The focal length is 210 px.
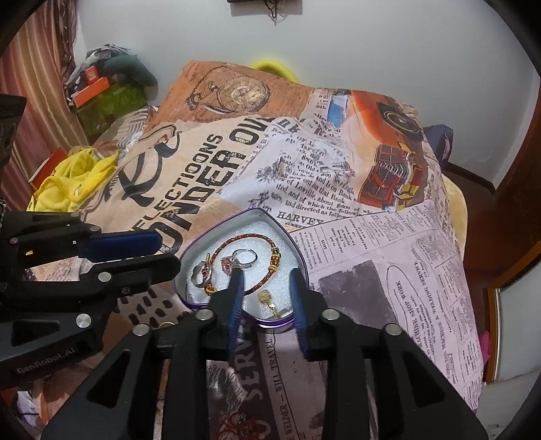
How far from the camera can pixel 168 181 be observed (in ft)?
0.806

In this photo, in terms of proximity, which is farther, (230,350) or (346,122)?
(346,122)

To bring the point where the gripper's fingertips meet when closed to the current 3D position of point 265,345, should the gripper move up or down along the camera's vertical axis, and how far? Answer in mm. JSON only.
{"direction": "down", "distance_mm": 53}

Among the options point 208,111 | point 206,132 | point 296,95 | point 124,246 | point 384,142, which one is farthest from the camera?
point 296,95

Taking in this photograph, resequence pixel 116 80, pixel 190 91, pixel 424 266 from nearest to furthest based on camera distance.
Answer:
pixel 424 266
pixel 190 91
pixel 116 80

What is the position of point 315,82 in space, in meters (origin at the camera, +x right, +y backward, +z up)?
(0.313, -1.029, 0.858)

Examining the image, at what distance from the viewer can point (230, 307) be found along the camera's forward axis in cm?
8.3

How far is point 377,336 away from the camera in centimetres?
6.5

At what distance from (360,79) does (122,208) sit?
1.329 metres

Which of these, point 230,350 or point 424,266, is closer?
point 230,350

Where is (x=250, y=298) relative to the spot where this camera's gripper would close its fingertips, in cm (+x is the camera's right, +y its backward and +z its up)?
(-1.0, -0.9, -1.5)

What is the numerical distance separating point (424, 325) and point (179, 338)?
0.616 feet

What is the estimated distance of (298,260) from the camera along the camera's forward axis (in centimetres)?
14.8

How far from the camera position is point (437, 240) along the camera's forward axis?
189mm

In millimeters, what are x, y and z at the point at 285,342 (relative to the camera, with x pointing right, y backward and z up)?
(16, -136, -87)

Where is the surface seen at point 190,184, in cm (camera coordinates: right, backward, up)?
(-8.9, -23.9, 4.7)

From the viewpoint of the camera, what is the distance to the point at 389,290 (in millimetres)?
152

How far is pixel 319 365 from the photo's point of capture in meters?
0.121

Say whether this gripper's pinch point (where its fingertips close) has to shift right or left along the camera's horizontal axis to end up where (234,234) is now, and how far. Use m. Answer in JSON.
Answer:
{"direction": "left", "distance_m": 0.026}

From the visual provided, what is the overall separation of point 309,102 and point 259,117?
31.1 cm

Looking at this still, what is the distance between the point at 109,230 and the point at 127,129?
894 millimetres

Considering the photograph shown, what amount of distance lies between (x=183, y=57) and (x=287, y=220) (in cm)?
150.2

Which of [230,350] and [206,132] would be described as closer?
[230,350]

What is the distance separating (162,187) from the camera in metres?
0.241

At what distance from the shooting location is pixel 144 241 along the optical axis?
0.120m

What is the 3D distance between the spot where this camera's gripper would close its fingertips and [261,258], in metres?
0.033

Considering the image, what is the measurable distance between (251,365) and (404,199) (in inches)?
10.57
